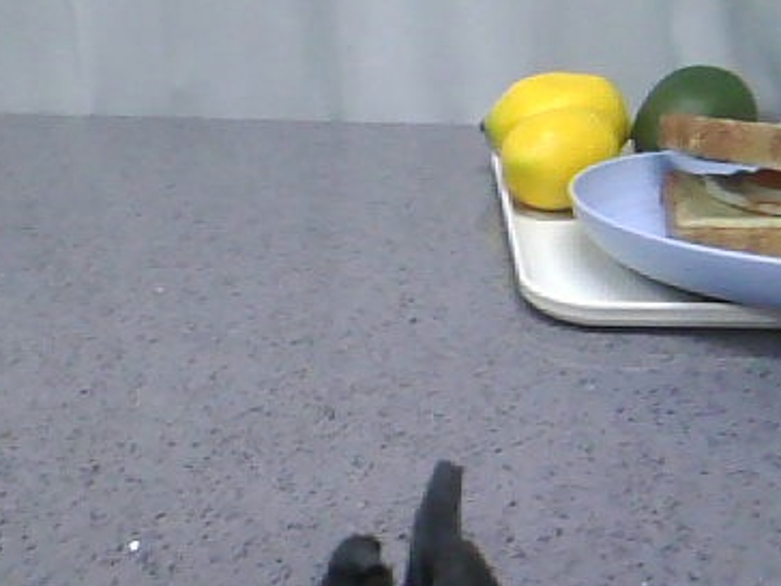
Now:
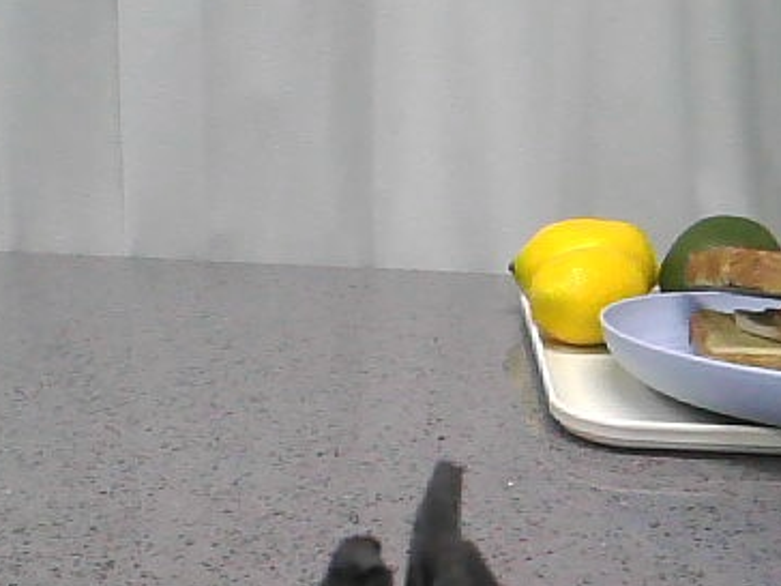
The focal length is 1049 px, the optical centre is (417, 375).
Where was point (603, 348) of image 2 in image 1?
[574, 217]
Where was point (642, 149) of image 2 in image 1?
out of view
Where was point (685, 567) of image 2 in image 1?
[647, 454]
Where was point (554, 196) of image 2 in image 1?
[528, 43]
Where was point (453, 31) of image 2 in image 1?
out of view
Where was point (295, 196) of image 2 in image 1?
[259, 48]
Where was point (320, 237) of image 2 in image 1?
[288, 90]
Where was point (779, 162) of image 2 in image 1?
[760, 2]
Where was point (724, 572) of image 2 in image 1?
[683, 456]
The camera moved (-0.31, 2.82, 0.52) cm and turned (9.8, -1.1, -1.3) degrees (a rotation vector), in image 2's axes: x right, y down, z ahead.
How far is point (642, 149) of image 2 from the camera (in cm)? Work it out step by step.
Match in image 1: out of view, so can't triangulate
Estimated depth ≈ 76.6 cm
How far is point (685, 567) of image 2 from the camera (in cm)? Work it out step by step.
Match in image 1: (647, 454)
Lens distortion: small
With the camera's turn undone = (647, 454) rotated by (-9.8, 1.1, 1.3) degrees = (671, 645)
Parallax in y = 645 - 567 = 78 px
Pixels from centre = 645 - 375 = 270 px
Depth = (focal length × move down - pixels from centre × move ahead) / parallax = (1049 × 2.82 - 270 × 0.52) / 78 = (2958.18 - 140.4) / 78 = 2817.78 / 78 = 36.1 cm
